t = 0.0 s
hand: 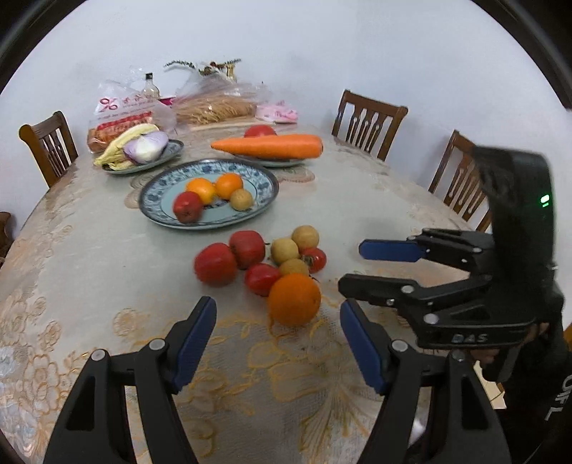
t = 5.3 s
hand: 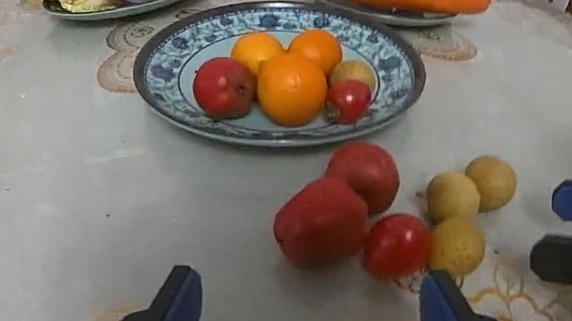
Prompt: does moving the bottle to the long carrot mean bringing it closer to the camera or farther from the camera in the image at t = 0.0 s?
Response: Closer

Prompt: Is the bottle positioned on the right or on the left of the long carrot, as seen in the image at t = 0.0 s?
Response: Left

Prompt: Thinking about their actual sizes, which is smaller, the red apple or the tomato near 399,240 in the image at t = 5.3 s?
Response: The tomato

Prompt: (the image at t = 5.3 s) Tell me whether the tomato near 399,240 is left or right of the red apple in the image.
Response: Right

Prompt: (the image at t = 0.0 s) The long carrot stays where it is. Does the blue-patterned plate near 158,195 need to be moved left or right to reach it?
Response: Right

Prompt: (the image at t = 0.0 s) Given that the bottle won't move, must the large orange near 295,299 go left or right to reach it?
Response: Left

